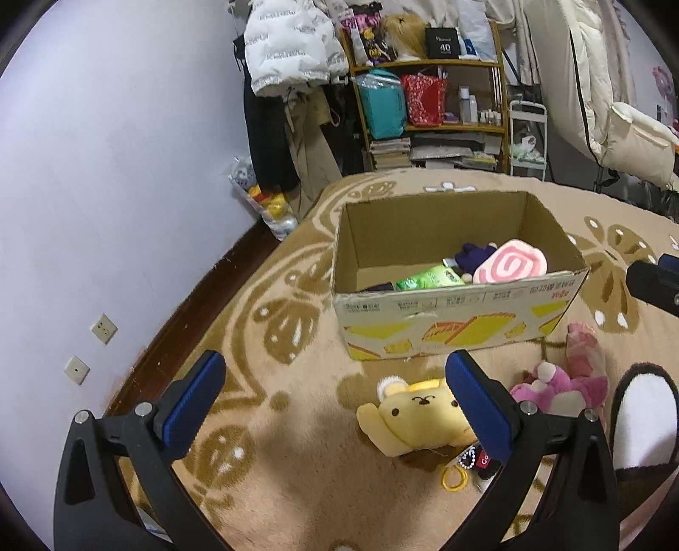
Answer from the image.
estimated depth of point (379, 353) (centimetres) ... 25.5
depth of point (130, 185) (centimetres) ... 70.6
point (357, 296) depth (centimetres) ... 19.4
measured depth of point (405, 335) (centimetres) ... 22.9
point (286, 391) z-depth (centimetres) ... 25.4
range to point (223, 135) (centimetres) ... 104.3
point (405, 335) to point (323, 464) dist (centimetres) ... 14.1
